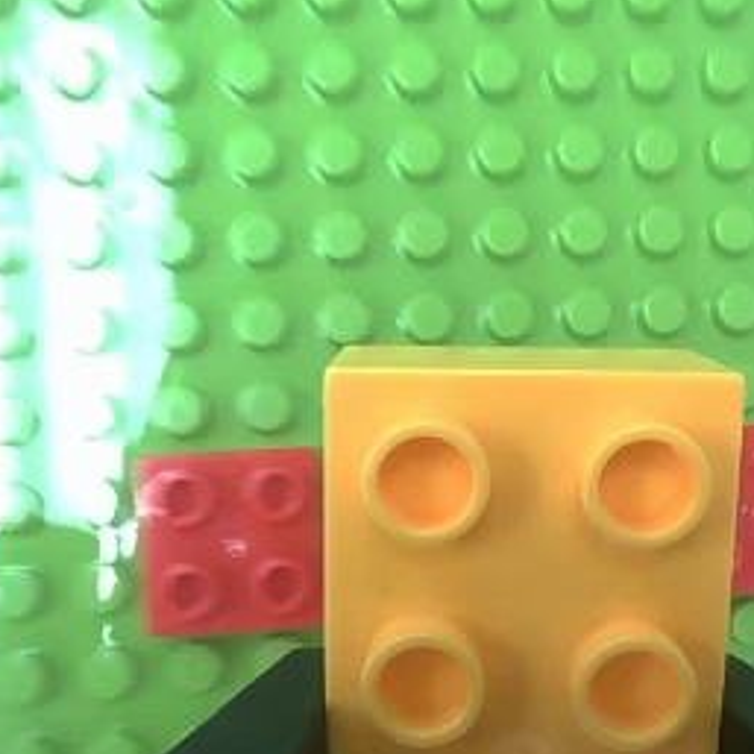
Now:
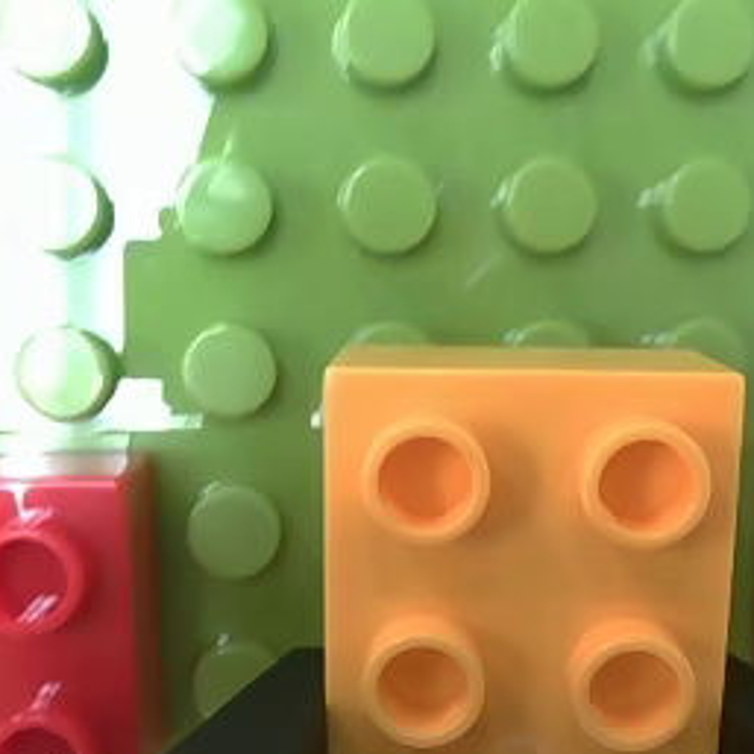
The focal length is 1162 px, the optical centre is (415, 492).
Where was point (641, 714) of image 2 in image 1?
moved
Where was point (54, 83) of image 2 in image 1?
[260, 263]
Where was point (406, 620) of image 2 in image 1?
moved
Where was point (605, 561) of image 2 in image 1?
moved
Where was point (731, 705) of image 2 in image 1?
on the gripper
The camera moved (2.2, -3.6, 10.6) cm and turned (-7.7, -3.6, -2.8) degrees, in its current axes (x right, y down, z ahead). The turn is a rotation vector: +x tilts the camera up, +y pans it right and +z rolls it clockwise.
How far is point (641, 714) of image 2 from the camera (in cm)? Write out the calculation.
Match in image 1: it moved, so can't triangulate
Depth ≈ 9.5 cm
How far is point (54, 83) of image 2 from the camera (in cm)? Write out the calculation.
Match in image 1: (260, 263)
Lens distortion: small
Without the rotation = (260, 263) rotated by (7.7, 3.6, 2.8) degrees = (345, 91)
Parallax in x = 345 − 54 = 291 px
Pixels from centre = 345 − 415 = -70 px
Depth = (focal length × move right − pixels from centre × move ahead) / parallax = (1162 × 2.2 − (-70) × 10.6) / 291 = (2556.4 − (-742)) / 291 = 3298.4 / 291 = 11.3 cm
